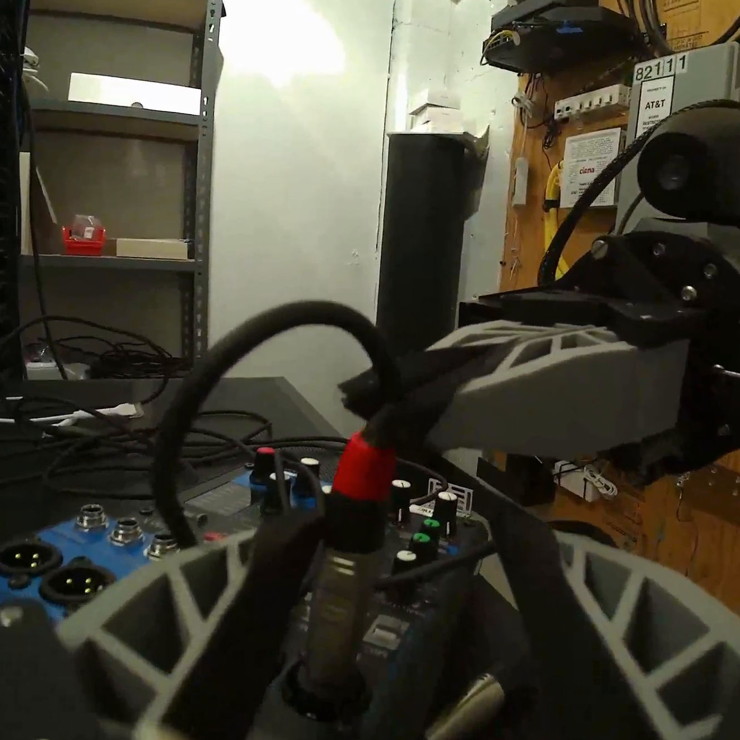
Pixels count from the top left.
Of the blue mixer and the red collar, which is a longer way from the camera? blue mixer
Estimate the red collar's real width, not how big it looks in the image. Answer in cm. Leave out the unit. 1.2
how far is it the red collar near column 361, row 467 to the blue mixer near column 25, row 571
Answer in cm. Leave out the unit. 12.4
